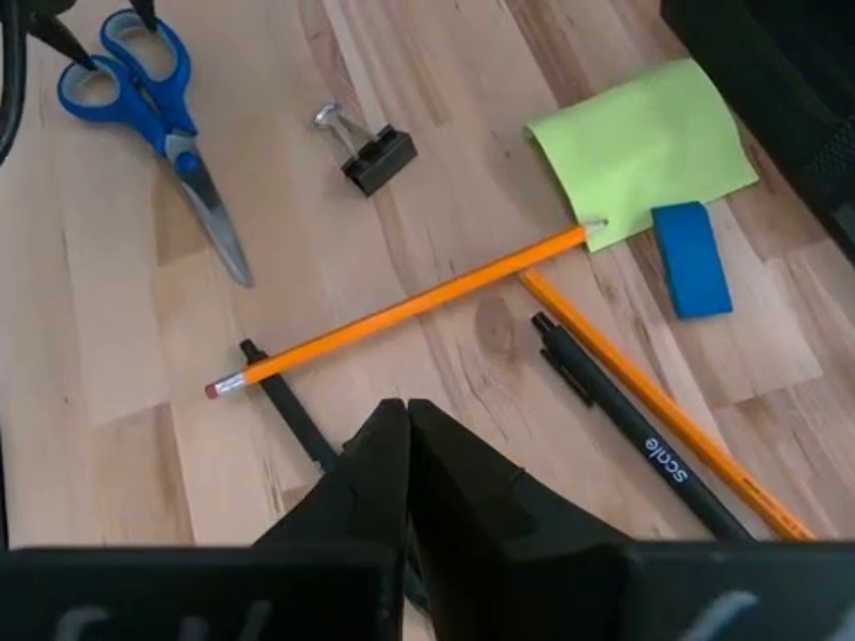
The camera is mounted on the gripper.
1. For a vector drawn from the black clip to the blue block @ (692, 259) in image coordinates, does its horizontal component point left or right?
Right.
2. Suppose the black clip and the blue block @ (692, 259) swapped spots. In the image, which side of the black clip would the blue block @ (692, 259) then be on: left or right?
Left.
